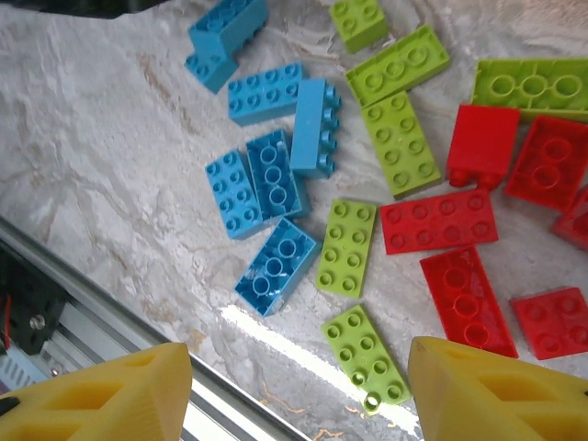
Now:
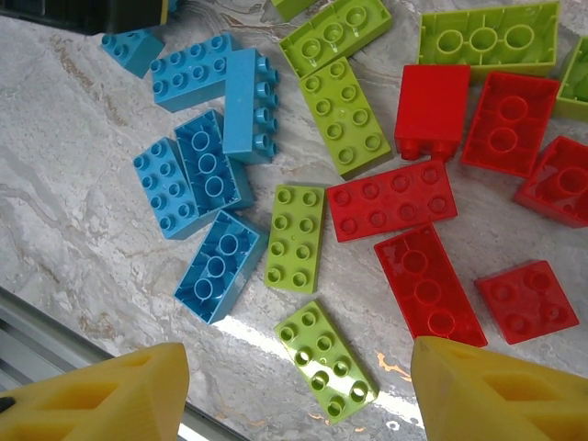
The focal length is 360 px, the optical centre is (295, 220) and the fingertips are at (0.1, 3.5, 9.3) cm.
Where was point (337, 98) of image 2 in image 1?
[396, 127]
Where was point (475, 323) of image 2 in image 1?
[507, 338]
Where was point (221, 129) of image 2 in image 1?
[289, 146]
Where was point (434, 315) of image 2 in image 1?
[470, 327]
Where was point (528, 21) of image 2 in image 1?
[577, 73]
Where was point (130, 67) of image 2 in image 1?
[208, 84]
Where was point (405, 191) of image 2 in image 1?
[451, 215]
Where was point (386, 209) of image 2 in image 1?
[433, 229]
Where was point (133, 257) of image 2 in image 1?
[195, 252]
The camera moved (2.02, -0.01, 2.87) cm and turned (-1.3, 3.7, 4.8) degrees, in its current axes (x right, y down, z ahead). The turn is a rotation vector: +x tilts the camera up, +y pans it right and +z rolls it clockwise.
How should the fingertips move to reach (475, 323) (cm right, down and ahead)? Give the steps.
Same point in image 1: (507, 338)
Lens distortion: small, but the shift is too small to rely on once the turn is undone
Depth by eye ≈ 17.1 cm
Right of the camera = (x - centre x) × depth / focal length = (475 - 295) × 17.1 / 360 = 8.6 cm
Down from the camera = (y - centre y) × depth / focal length = (323 - 220) × 17.1 / 360 = 4.9 cm
From the fingertips = (right, down, depth) - fingertips = (8.6, 4.9, 17.1) - (0.1, 3.5, 9.3) = (8.5, 1.4, 7.8) cm
Between the fingers? no
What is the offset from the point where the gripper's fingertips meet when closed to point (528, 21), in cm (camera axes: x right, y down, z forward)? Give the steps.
Same point in image 1: (577, 73)
Lens distortion: small
With the camera's turn undone = (577, 73) rotated by (1.3, -3.7, -4.8) degrees = (531, 49)
Shift in y = 49 - 21 = 28 px
Pixels from centre = 49 - 220 = -171 px
Depth = (focal length × move down - pixels from centre × move ahead) / shift = (360 × (-0.01) - (-171) × 2.87) / 28 = (-3.6 - (-490.77)) / 28 = 487.17 / 28 = 17.4 cm
Right of the camera ≈ 11.4 cm
Down from the camera ≈ -9.8 cm
From the fingertips = (right, down, depth) - fingertips = (11.4, -9.8, 17.4) - (0.1, 3.5, 9.3) = (11.3, -13.3, 8.1) cm
Between the fingers? no
